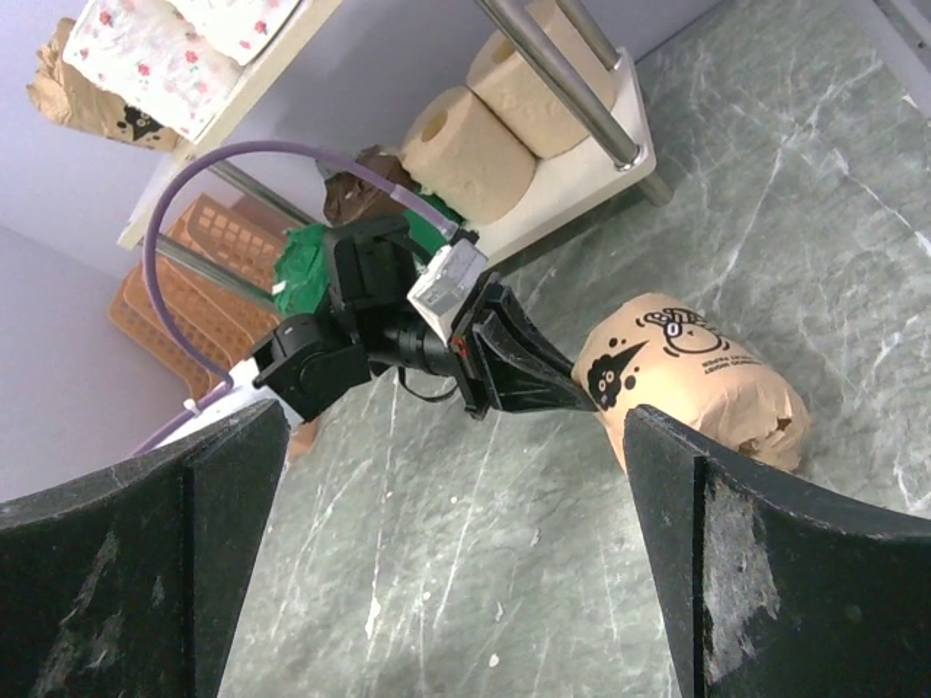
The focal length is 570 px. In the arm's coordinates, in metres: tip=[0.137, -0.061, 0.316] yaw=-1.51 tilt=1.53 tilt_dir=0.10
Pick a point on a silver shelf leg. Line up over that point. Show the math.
Silver shelf leg: pixel (515, 22)
Going straight down, the gripper lands at: (836, 602)
Error right in the image ~ -0.024 m
Error up in the image ~ 0.374 m
Image right, in the arm's axes = (cos(yaw), sin(yaw)) = (cos(-1.51), sin(-1.51)) = (0.061, -0.998)
Image up, in the arm's axes = (-sin(yaw), cos(yaw)) = (0.998, 0.061)
Move = error right * image right + error up * image up = -0.024 * (0.061, -0.998) + 0.374 * (0.998, 0.061) = (0.372, 0.047) m
Target = tip + move = (0.137, -0.061) + (0.372, 0.047) = (0.509, -0.014) m
Distance to move = sqrt(0.372**2 + 0.047**2) = 0.375 m
Already lined up (within 0.02 m)? 0.375 >= 0.02, so no
